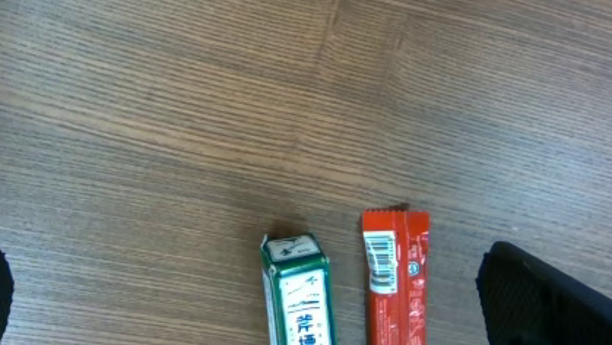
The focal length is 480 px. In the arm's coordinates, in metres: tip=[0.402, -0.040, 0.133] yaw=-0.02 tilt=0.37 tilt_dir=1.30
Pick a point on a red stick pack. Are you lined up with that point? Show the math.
Red stick pack: pixel (395, 227)
Spot straight below the gripper: (217, 141)
Offset right in the picture ≈ 0.093 m
Offset up in the picture ≈ -0.045 m
Picture right, in the arm's axes = (cos(yaw), sin(yaw)) = (cos(-0.02), sin(-0.02)) = (1.000, -0.020)
Picture up, in the arm's axes = (-sin(yaw), cos(yaw)) = (0.020, 1.000)
Move = offset right × picture right + offset up × picture up = 0.093 × (1.000, -0.020) + (-0.045) × (0.020, 1.000) = (0.092, -0.047) m
Goal = tip + move = (0.402, -0.040) + (0.092, -0.047) = (0.494, -0.087) m
Length of the move = √(0.092² + (-0.047)²) = 0.103 m
Lined up (within 0.02 m)? 0.103 ≥ 0.02, so no
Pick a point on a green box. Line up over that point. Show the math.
Green box: pixel (297, 268)
Spot straight below the gripper: (217, 141)
Offset right in the picture ≈ 0.037 m
Offset up in the picture ≈ -0.055 m
Picture right, in the arm's axes = (cos(yaw), sin(yaw)) = (cos(-0.02), sin(-0.02)) = (1.000, -0.020)
Picture up, in the arm's axes = (-sin(yaw), cos(yaw)) = (0.020, 1.000)
Move = offset right × picture right + offset up × picture up = 0.037 × (1.000, -0.020) + (-0.055) × (0.020, 1.000) = (0.036, -0.056) m
Goal = tip + move = (0.402, -0.040) + (0.036, -0.056) = (0.438, -0.096) m
Length of the move = √(0.036² + (-0.056)²) = 0.067 m
Lined up before the move (within 0.02 m)? 0.067 ≥ 0.02, so no
